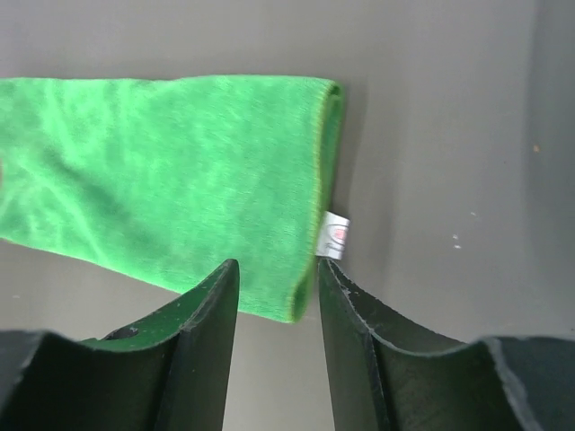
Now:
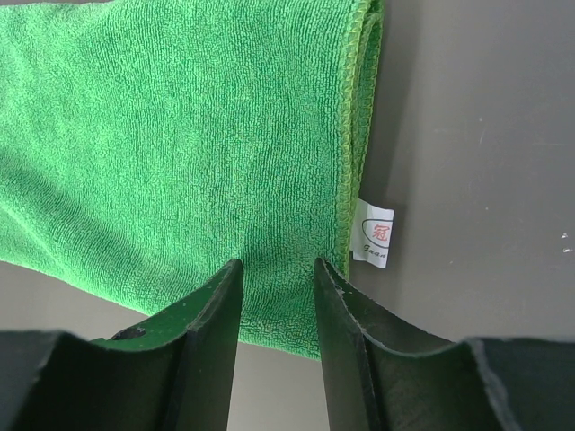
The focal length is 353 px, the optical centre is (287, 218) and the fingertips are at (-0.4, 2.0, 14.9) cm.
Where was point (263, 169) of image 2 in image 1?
[264, 185]
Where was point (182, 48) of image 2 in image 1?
[217, 108]
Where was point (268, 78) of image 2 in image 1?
[270, 127]
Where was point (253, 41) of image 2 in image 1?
[263, 105]
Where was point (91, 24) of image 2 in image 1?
[159, 92]
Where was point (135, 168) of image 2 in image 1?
[175, 185]
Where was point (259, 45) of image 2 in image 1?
[266, 107]
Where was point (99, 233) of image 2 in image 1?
[141, 231]
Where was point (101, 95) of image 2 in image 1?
[158, 136]
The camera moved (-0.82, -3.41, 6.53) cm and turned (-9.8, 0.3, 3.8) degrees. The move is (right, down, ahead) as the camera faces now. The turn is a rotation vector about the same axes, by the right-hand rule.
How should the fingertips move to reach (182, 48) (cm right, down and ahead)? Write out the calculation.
Match in image 1: (217, 108)
Lens distortion: small
Without the rotation = (217, 108) rotated by (9.8, -0.3, -3.8) degrees = (200, 43)
Disparity in x = 200 - 182 = 18 px
Pixels from centre = 200 - 287 = -87 px
Depth = (focal length * move right - pixels from centre * move ahead) / disparity = (353 * (-0.82) - (-87) * 6.53) / 18 = (-289.46 - (-568.11)) / 18 = 278.65 / 18 = 15.5 cm
Right of the camera = (x - centre x) * depth / focal length = (182 - 287) * 15.5 / 353 = -4.6 cm
Down from the camera = (y - centre y) * depth / focal length = (48 - 218) * 15.5 / 353 = -7.5 cm
From the fingertips = (right, down, depth) - fingertips = (-4.6, -7.5, 15.5) - (-0.4, 2.0, 14.9) = (-4.2, -9.5, 0.6) cm
If I closed now, would that point be between the fingertips? no
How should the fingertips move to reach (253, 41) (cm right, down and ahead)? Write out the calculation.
Match in image 1: (263, 105)
Lens distortion: small
Without the rotation = (263, 105) rotated by (9.8, -0.3, -3.8) degrees = (249, 36)
Disparity in y = 36 - 41 = -5 px, too small to triangulate
Estimated depth ≈ 13.7 cm
Right of the camera = (x - centre x) * depth / focal length = (253 - 287) * 13.7 / 353 = -1.3 cm
Down from the camera = (y - centre y) * depth / focal length = (41 - 218) * 13.7 / 353 = -6.9 cm
From the fingertips = (right, down, depth) - fingertips = (-1.3, -6.9, 13.7) - (-0.4, 2.0, 14.9) = (-0.9, -8.9, -1.2) cm
If I closed now, would that point be between the fingertips? no
